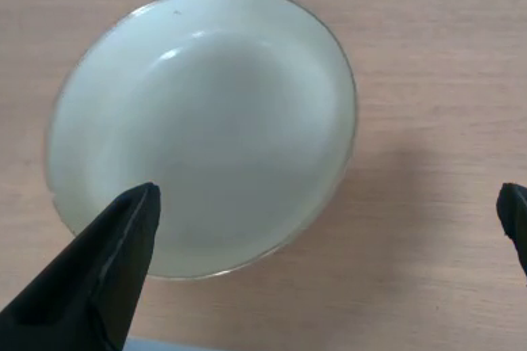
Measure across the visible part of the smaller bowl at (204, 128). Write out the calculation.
True span: about 12.8 cm
Opposite edges: (80, 62), (329, 195)
Span in pixels = sqrt((329 - 80)^2 + (195 - 62)^2) = 282 px
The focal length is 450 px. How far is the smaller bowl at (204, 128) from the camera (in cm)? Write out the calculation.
Depth = focal length * true span / span in pixels = 450 * 12.8 / 282 = 20.4 cm
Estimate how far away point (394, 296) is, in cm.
17.8
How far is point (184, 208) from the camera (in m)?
0.20
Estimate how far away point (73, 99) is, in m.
0.20
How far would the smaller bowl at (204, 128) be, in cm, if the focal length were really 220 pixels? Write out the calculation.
Depth = focal length * true span / span in pixels = 220 * 12.8 / 282 = 10.0 cm
